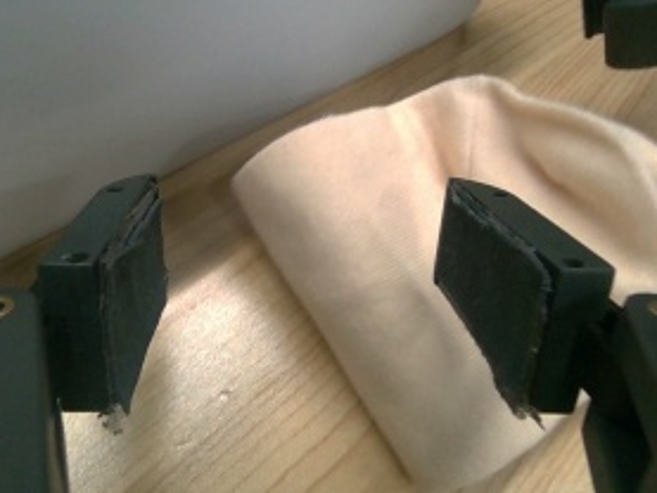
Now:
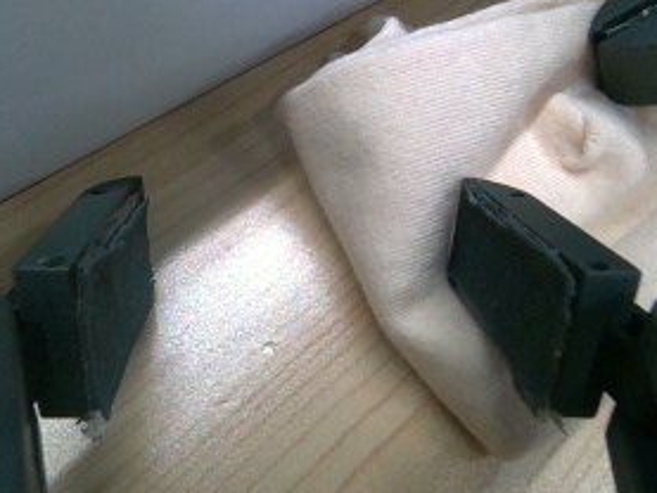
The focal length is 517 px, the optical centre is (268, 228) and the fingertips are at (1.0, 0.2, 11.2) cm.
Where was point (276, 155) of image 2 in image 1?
[235, 226]
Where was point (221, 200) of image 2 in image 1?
[185, 267]
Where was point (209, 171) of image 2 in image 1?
[172, 244]
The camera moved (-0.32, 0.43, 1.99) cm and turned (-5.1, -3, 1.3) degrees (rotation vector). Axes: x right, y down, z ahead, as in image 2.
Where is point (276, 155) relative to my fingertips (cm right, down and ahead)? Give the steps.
Same point in image 1: (235, 226)
Lens distortion: small
Without the rotation = (235, 226) rotated by (5.1, 3, -1.3) degrees = (261, 180)
Shift in y = 180 - 155 = 25 px
Pixels from centre = 180 - 228 = -48 px
Depth = (focal length * move down - pixels from centre * move ahead) / shift = (517 * 0.43 - (-48) * 1.99) / 25 = (222.31 - (-95.52)) / 25 = 317.83 / 25 = 12.7 cm
Right of the camera = (x - centre x) * depth / focal length = (276 - 268) * 12.7 / 517 = 0.2 cm
Down from the camera = (y - centre y) * depth / focal length = (155 - 228) * 12.7 / 517 = -1.8 cm
Offset = (right, down, depth) - fingertips = (0.2, -1.8, 12.7) - (1.0, 0.2, 11.2) = (-0.8, -2.0, 1.5) cm
Would the fingertips close on that exact spot? no
